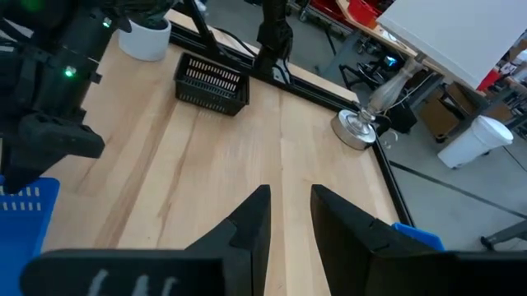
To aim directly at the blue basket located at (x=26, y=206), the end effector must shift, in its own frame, down.
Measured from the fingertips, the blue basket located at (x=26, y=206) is 336mm away.
